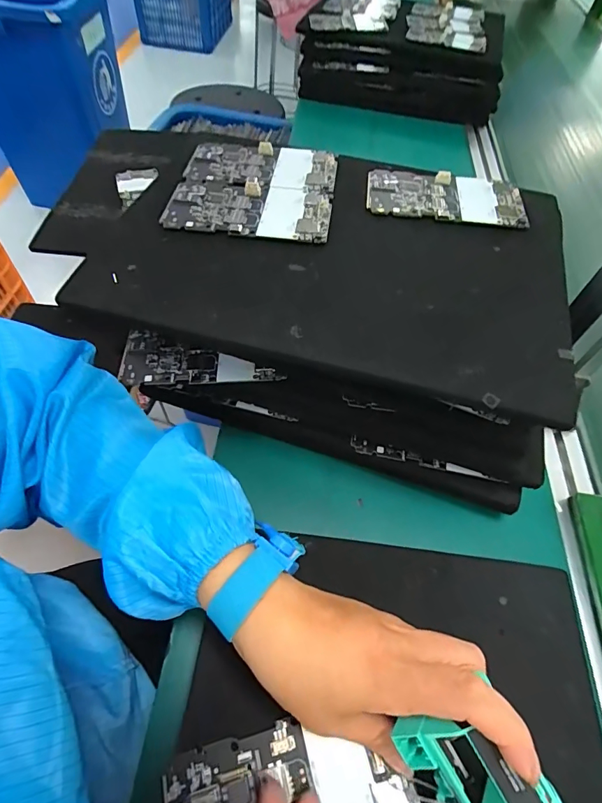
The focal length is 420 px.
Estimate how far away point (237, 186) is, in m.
0.353
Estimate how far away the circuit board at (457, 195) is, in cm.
36.0
